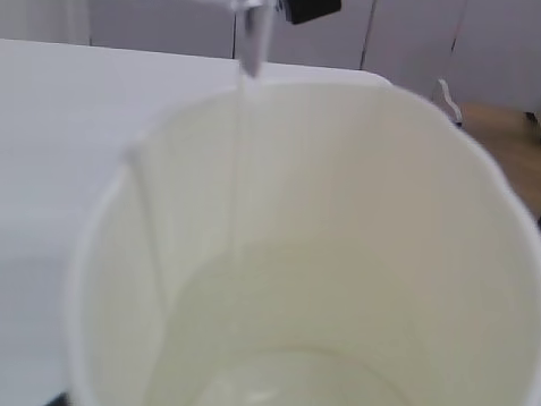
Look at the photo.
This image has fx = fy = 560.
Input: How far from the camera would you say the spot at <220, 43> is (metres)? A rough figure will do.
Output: 1.6 m
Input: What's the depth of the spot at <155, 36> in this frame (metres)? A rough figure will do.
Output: 1.5 m
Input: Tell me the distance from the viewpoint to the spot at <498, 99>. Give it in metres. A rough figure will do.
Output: 2.0 m
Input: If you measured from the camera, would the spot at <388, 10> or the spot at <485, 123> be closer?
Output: the spot at <388, 10>
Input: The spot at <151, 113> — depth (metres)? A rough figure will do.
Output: 0.4 m
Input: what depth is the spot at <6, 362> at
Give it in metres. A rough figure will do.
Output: 0.2 m
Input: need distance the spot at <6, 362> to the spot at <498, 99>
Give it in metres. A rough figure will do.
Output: 2.1 m
